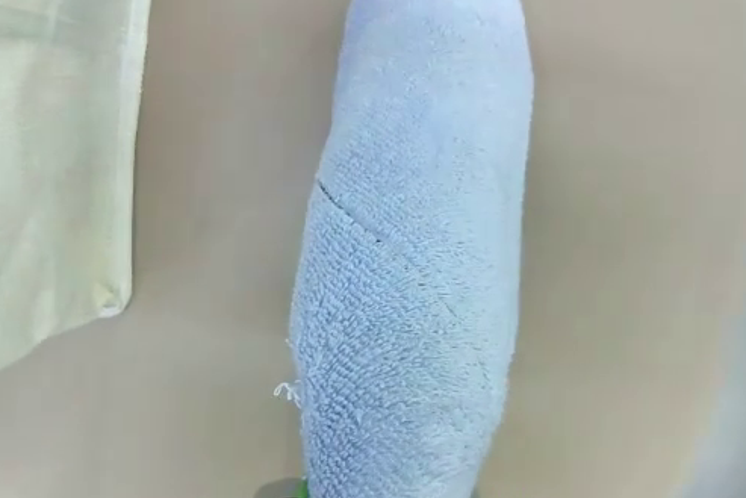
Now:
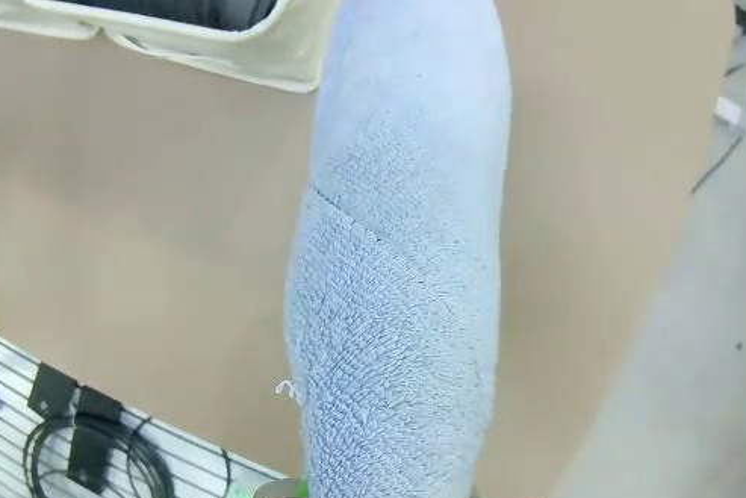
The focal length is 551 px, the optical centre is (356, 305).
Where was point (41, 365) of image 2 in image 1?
out of view
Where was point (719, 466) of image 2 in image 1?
out of view
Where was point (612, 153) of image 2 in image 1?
[613, 290]
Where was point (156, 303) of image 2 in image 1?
out of view
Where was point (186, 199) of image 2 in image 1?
[41, 459]
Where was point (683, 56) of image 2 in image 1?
[715, 79]
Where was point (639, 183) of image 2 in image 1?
[662, 323]
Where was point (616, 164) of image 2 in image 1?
[622, 304]
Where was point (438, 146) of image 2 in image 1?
moved
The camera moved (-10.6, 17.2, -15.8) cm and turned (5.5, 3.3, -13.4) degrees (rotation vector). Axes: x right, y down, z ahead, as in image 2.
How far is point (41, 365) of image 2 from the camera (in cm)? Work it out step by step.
Match in image 1: out of view, so can't triangulate
Depth ~ 65.1 cm
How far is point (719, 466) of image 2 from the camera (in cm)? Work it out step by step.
Match in image 1: out of view, so can't triangulate
Depth ~ 136.9 cm
